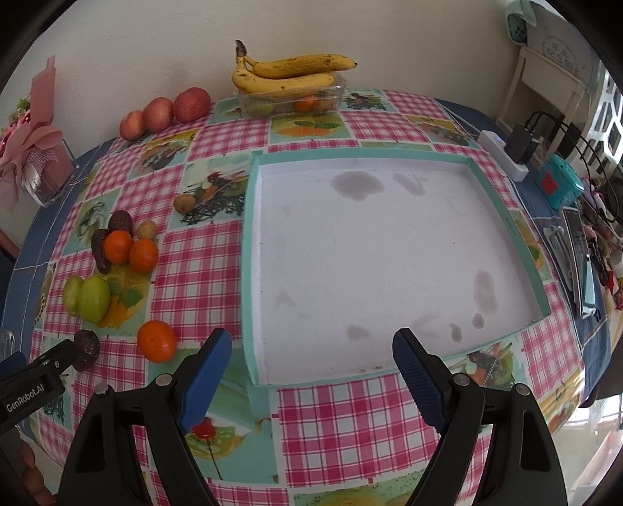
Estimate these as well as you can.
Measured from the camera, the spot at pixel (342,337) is 18.1cm away.
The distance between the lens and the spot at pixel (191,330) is 18.6cm.
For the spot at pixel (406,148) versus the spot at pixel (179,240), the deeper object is the spot at pixel (406,148).
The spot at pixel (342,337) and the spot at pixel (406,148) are 27.6cm apart.
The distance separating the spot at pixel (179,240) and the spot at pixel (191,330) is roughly 10.3cm.
